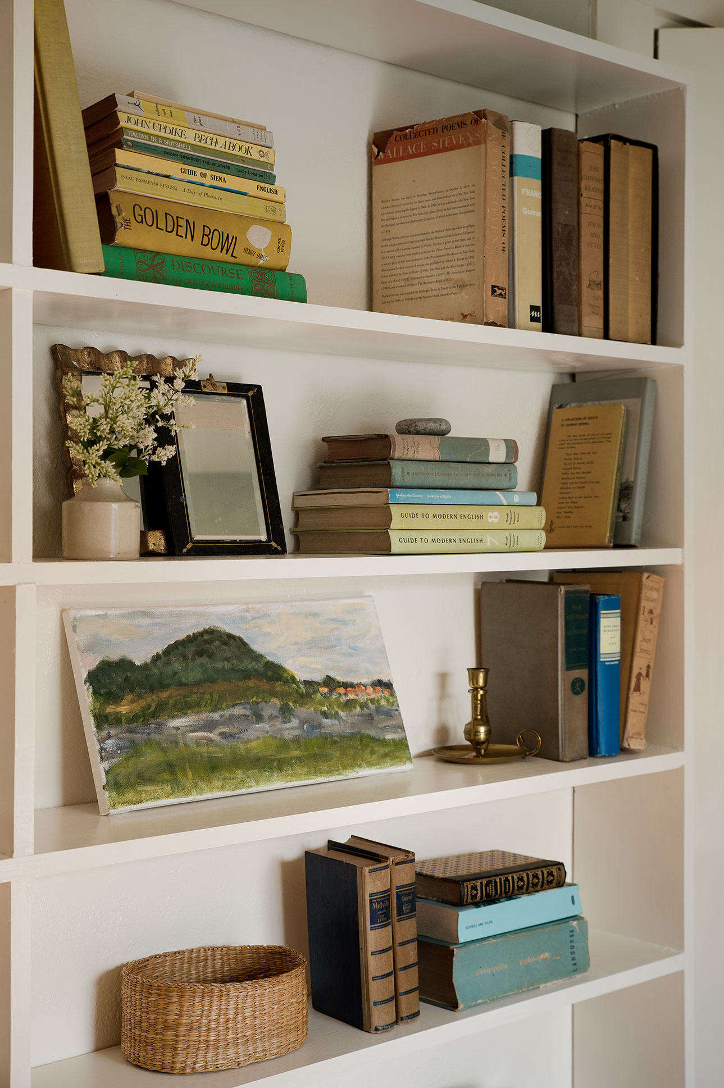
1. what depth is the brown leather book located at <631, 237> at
192 centimeters
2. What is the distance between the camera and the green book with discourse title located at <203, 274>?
158 centimeters
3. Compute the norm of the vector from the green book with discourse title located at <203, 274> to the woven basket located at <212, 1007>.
69 centimeters
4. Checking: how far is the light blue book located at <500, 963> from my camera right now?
179 centimeters
